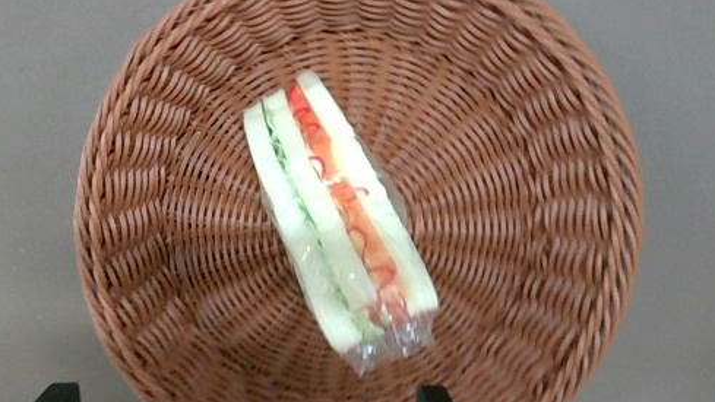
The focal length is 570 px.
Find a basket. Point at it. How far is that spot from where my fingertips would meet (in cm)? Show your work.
Where the fingertips would meet: pixel (252, 394), depth ~ 16.3 cm
Basket: pixel (522, 132), depth ~ 32.1 cm
Ahead = object depth - fingertip depth = 32.1 - 16.3 = 15.8 cm
Right of the fingertips ~ 14.1 cm
Down from the fingertips ~ -9.8 cm
Total distance = sqrt(ahead**2 + right**2 + down**2) = sqrt(15.8**2 + 14.1**2 + (-9.8)**2) = 23.3 cm
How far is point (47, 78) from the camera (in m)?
0.337
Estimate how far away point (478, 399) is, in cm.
32.3
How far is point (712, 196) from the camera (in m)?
0.340
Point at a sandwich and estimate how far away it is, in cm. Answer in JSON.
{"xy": [338, 221], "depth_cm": 24.2}
